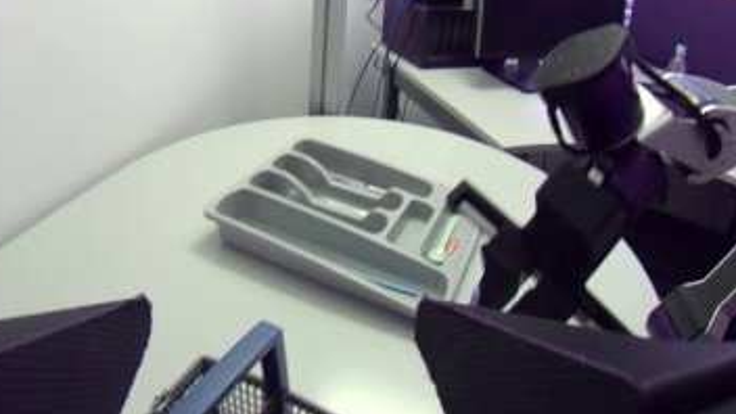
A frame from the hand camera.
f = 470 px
does the surface at [241, 247] sit further than 30 cm away from the lens
A. No
B. Yes
B
What depth would a depth sensor at the camera report for the surface at [396, 239]?
A. 110.4 cm
B. 70.4 cm
B
For this photo, is the surface at [450, 109] or the surface at [72, 78] closer to the camera?
A. the surface at [450, 109]
B. the surface at [72, 78]
B
Let me know the depth of the surface at [99, 34].
A. 96.2 cm
B. 46.9 cm
C. 67.2 cm
C
The surface at [40, 262] — depth?
A. 37.5 cm
B. 57.7 cm
C. 88.7 cm
B
From this vantage point, how far off is the surface at [302, 208]?
A. 67.5 cm
B. 114.2 cm
A
Measure the surface at [241, 247] to the surface at [40, 262], straight line.
A. 31.1 cm
B. 61.7 cm
A
Could you tell me how far apart the surface at [396, 239] and the surface at [450, 109] really are?
A. 135.0 cm
B. 61.4 cm
B
